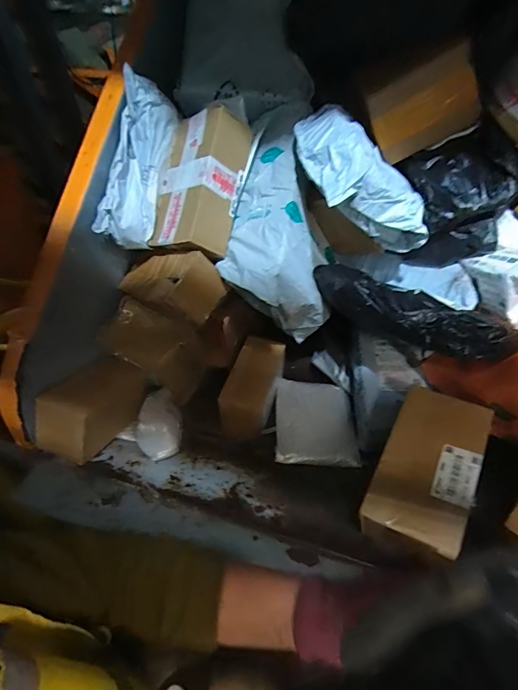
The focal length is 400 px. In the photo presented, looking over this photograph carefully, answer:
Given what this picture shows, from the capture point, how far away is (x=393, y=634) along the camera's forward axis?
0.889 ft

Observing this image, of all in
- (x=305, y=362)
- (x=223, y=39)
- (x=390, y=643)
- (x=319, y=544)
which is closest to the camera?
(x=390, y=643)

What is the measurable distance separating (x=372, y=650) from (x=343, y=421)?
1.457 feet

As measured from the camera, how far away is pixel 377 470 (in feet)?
1.654

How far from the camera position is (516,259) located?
537 millimetres

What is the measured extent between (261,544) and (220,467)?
0.485 feet

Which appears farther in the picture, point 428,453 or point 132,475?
point 132,475

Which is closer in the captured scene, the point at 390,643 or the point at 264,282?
the point at 390,643

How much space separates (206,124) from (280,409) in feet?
1.546

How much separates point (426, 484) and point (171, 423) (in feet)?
1.175

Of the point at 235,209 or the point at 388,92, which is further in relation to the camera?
the point at 235,209

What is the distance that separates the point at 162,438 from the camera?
58.7cm

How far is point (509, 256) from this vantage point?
0.547m

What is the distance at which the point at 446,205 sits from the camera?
1.809 ft

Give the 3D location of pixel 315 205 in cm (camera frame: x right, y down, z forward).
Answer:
(8.7, -21.4, 60.9)

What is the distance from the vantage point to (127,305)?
0.655 metres

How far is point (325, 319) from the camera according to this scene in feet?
2.290

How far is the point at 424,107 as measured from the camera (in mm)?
530

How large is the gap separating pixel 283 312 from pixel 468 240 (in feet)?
0.930

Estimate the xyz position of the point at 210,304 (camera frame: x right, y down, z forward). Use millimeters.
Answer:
(-73, -61, 600)

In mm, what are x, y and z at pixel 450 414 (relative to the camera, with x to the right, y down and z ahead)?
(259, 94, 537)

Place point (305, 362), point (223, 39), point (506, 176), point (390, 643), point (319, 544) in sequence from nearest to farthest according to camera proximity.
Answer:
point (390, 643) < point (319, 544) < point (506, 176) < point (223, 39) < point (305, 362)

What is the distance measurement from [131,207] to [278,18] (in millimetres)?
418
